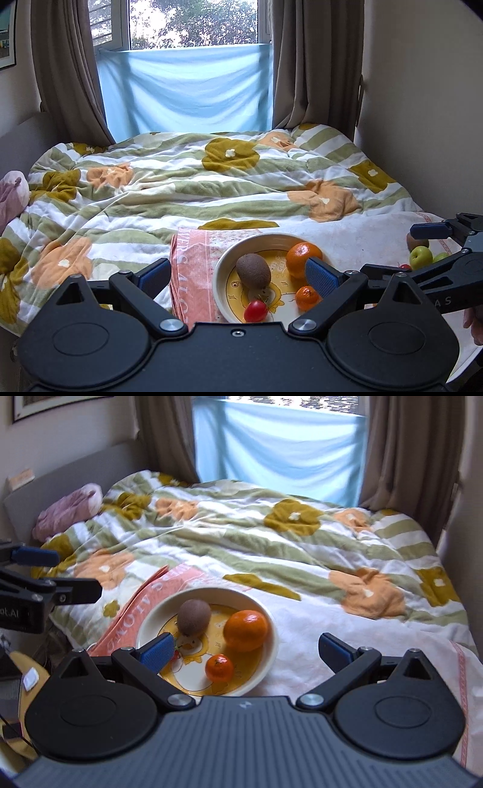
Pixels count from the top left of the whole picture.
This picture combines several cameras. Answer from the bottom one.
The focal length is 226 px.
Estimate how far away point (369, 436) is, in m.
0.88
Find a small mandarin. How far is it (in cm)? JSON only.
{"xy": [219, 667], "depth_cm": 26.0}
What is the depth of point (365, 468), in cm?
100.0
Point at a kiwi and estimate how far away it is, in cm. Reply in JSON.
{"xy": [192, 617], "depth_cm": 31.4}
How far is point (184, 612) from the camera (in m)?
0.32
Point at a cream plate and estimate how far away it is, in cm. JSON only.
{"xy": [268, 652], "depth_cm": 28.8}
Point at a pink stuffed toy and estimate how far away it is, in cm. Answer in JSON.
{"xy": [67, 513], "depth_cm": 77.7}
